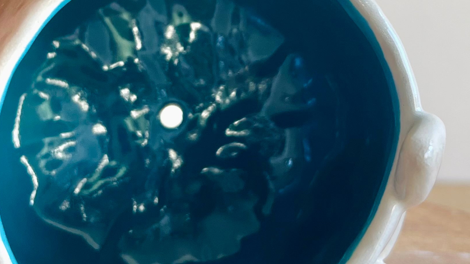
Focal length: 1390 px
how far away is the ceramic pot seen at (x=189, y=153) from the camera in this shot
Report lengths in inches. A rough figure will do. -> 13 in
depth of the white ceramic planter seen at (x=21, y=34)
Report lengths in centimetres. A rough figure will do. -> 30 cm
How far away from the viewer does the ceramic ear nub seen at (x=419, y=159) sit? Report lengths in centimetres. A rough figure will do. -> 30 cm
